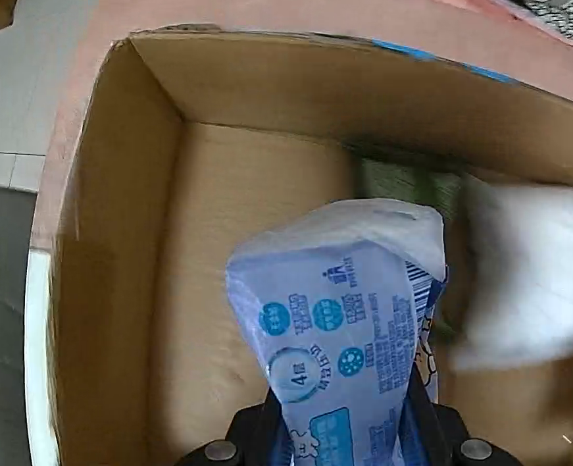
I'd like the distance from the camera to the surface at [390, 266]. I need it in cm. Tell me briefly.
Somewhere near 9.7 centimeters.

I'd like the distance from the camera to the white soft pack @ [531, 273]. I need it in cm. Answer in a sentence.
It's 19.2 centimeters away.

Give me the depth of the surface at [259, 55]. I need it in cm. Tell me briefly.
Somewhere near 16.9 centimeters.

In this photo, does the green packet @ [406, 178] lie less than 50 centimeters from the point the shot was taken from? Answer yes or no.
Yes

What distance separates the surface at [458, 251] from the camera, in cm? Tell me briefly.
Looks like 23.9 centimeters.

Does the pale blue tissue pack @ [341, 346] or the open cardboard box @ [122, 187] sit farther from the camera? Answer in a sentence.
The open cardboard box is more distant.

